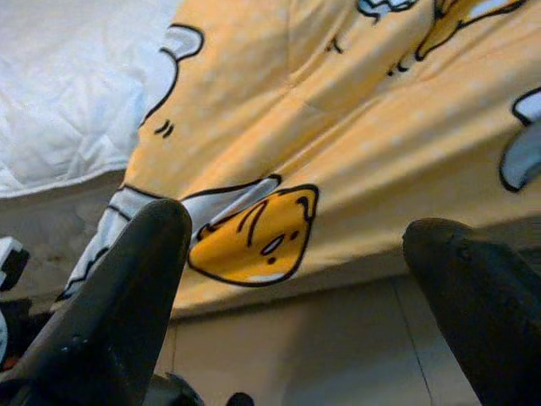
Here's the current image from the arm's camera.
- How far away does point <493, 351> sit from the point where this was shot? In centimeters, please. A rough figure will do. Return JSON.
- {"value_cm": 7}
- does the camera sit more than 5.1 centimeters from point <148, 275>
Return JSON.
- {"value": true}
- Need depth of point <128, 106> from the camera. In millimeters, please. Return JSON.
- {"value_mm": 449}
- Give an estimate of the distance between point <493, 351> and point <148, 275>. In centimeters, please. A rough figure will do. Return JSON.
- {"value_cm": 7}
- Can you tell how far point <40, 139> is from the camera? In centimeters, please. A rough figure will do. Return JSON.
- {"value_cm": 48}
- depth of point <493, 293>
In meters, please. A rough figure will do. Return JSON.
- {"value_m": 0.07}
